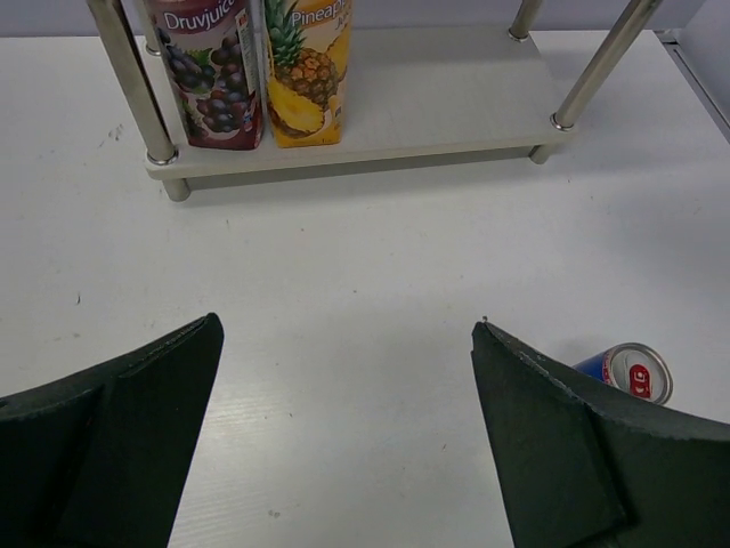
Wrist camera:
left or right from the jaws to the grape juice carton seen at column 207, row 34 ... left
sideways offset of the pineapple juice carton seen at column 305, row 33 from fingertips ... left: 1.7 inches
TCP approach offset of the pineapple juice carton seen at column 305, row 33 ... 11.3 inches
